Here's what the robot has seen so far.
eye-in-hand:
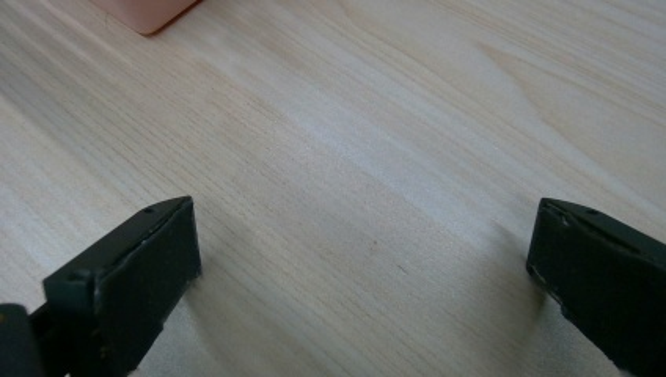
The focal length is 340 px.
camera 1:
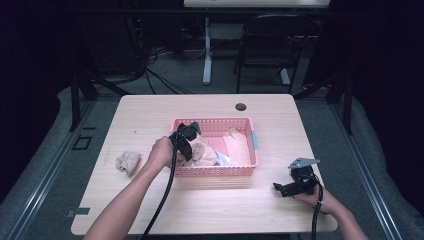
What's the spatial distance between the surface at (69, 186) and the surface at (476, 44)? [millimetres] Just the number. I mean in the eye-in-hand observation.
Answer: 169
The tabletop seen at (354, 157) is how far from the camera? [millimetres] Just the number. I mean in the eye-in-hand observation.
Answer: 124
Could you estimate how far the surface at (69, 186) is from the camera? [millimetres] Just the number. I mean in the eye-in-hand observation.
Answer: 121
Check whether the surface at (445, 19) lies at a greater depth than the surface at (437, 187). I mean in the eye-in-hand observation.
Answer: Yes.
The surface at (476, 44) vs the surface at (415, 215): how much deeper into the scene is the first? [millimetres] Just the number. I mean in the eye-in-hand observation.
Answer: 30
